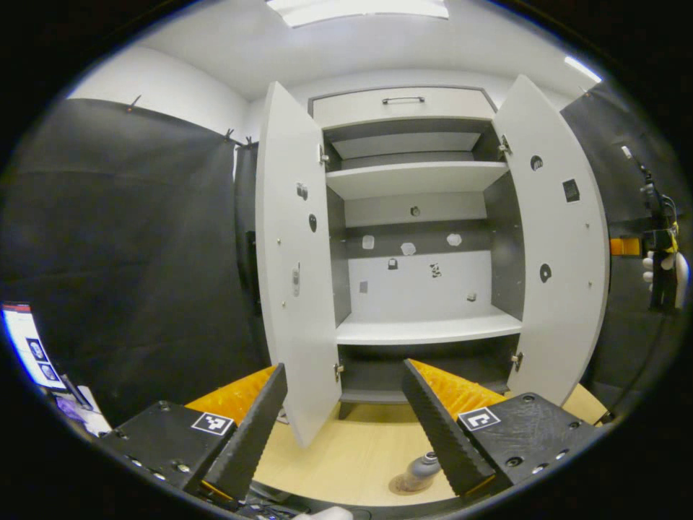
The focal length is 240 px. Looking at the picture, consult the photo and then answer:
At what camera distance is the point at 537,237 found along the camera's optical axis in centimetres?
33.6

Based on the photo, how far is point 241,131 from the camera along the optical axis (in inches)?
55.39

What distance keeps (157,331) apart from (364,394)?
78.8 cm

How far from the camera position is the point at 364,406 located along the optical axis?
0.588 meters

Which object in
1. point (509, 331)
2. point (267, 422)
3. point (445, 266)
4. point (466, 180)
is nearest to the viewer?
point (267, 422)

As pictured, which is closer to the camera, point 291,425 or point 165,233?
point 291,425

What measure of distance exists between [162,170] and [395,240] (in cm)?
95.9

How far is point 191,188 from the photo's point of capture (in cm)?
78.5

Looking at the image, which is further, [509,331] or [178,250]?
[178,250]

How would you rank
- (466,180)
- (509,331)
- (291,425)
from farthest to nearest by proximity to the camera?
1. (466,180)
2. (509,331)
3. (291,425)

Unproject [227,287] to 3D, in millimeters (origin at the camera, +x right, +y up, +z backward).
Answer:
(-555, -146, -970)

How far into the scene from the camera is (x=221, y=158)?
0.917 metres

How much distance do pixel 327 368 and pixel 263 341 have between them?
33.81 inches

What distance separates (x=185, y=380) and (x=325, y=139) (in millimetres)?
1152

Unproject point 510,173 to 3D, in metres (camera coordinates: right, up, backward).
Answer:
(0.396, 0.237, -0.415)

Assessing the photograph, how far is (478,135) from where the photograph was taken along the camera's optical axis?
0.494m

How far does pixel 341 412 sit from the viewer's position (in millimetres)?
529

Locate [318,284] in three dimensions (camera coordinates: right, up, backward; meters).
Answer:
(-0.052, -0.051, -0.427)

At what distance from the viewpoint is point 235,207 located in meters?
1.043

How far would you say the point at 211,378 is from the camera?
0.799 meters

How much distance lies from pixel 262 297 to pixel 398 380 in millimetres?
506

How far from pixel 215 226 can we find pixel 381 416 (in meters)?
1.061

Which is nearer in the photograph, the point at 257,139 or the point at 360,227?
the point at 360,227
